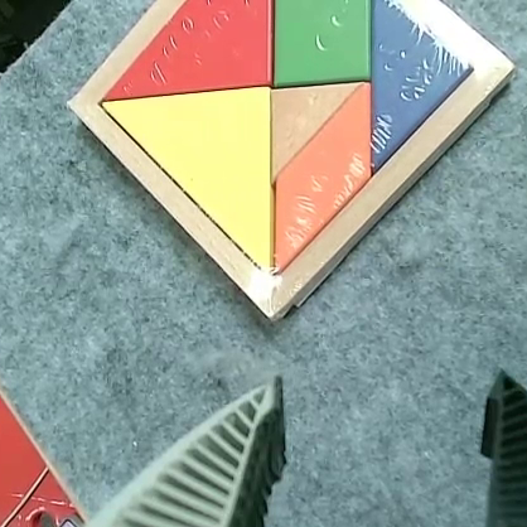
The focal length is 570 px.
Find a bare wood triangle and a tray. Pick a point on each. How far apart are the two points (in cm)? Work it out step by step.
Bare wood triangle: pixel (304, 120), depth ~ 22.5 cm
Tray: pixel (169, 189), depth ~ 23.5 cm
Offset in the image plane ~ 6.2 cm
Depth offset = 23.5 - 22.5 = 1.0 cm
Straight-line distance = sqrt(offset in the image plane**2 + depth offset**2) = sqrt(6.2**2 + 1.0**2) = 6.3 cm
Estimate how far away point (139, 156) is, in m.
0.239
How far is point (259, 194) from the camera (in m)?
0.226
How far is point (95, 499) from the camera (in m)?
0.234
